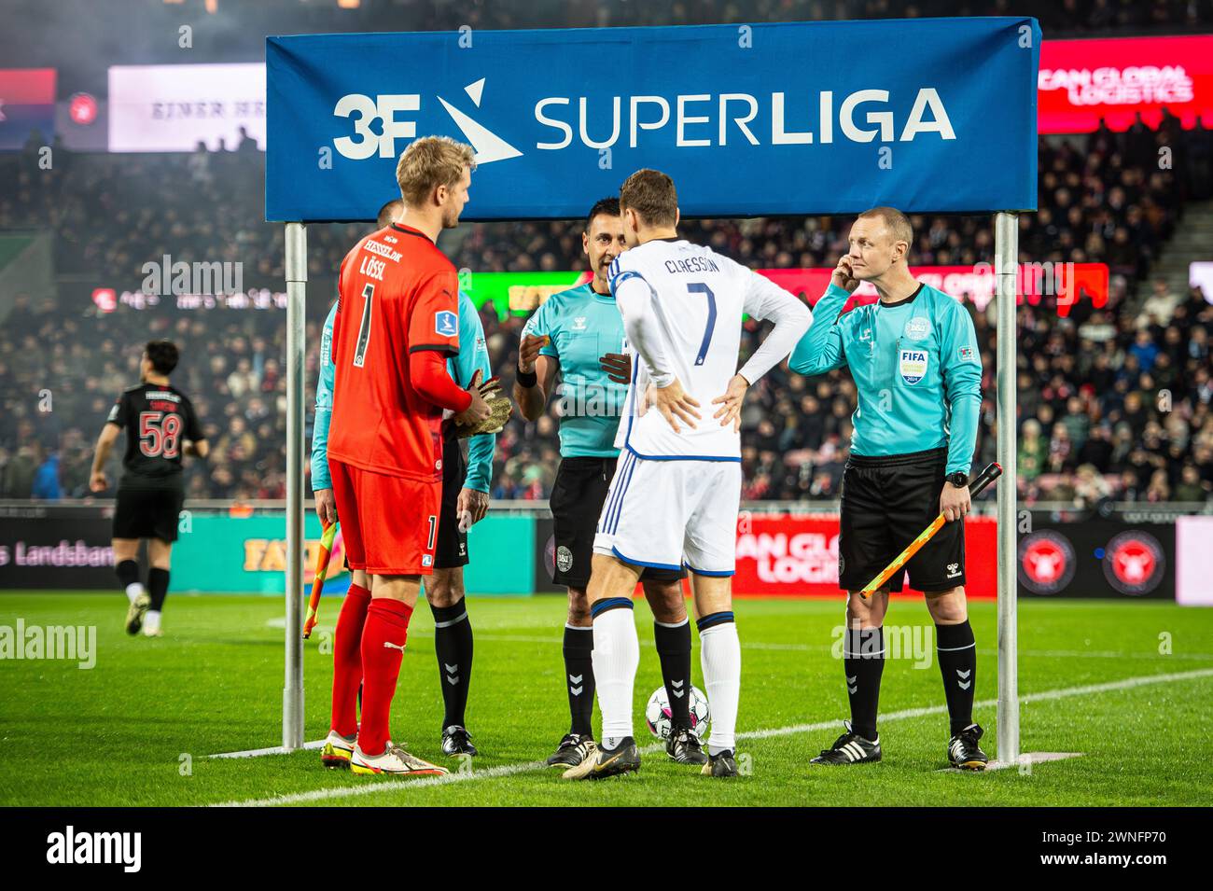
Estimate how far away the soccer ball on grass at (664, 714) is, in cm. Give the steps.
Edges: (645, 713), (709, 713)
True size: about 29.3 cm
Apparent size = 709 - 645 = 64 px
Focal length: about 1410 px
Depth = focal length * true size / apparent size = 1410 * 29.3 / 64 = 645.5 cm
